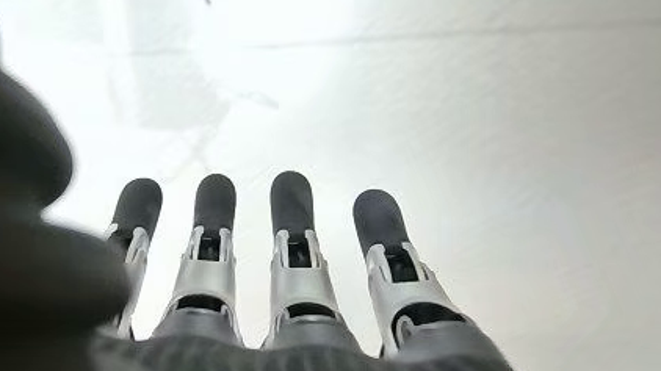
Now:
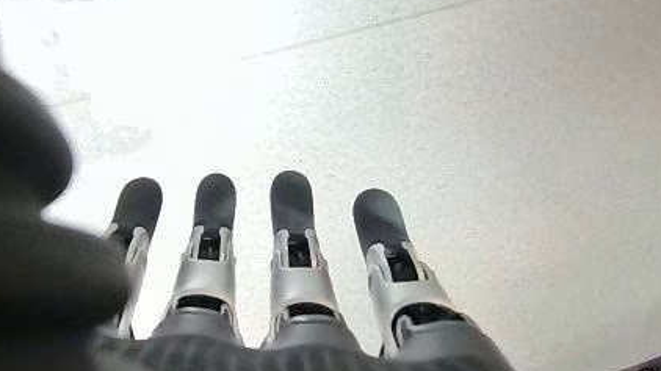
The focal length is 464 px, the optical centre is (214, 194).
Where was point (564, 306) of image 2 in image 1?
out of view
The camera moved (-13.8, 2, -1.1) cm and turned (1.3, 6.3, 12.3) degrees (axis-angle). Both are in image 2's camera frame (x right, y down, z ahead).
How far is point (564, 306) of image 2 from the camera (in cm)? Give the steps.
Match in image 1: out of view, so can't triangulate
Depth by eye: about 79.2 cm
